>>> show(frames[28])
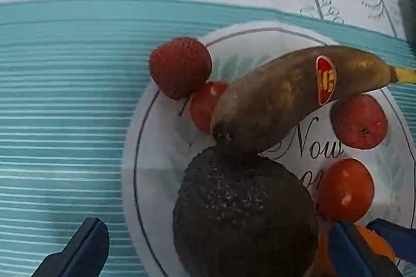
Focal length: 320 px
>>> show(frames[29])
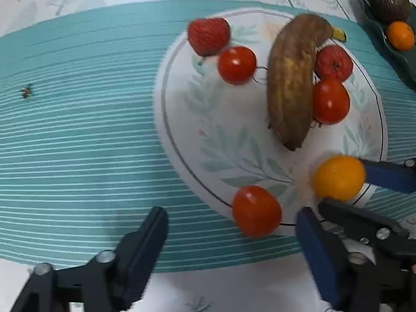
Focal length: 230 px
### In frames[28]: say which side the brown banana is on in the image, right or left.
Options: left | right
right

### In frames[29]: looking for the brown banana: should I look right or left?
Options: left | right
right

